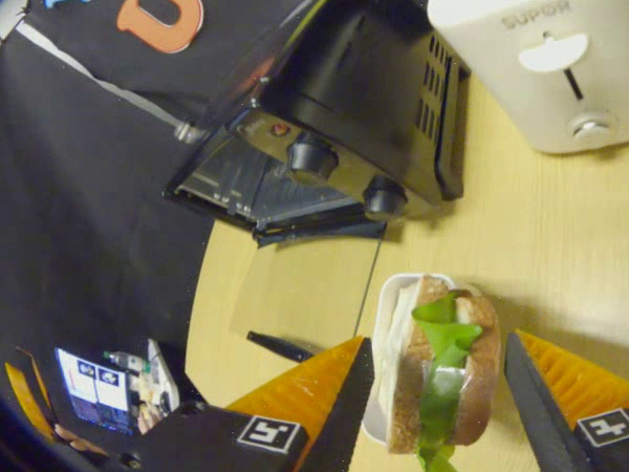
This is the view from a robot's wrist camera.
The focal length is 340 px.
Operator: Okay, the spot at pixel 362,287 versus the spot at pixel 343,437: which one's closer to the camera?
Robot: The spot at pixel 343,437
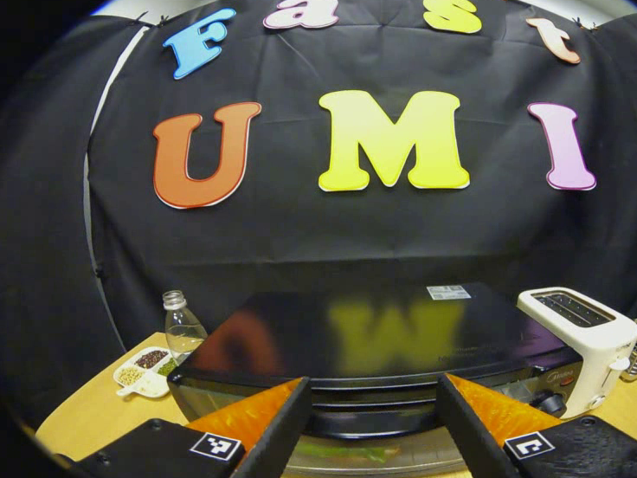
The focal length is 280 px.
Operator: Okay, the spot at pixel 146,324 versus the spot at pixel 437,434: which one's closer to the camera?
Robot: The spot at pixel 437,434
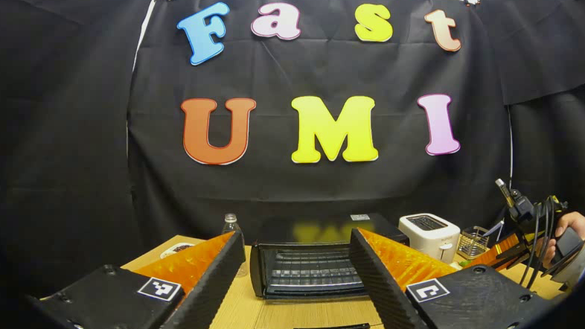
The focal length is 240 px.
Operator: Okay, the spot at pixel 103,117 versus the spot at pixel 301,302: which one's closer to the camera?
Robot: The spot at pixel 301,302
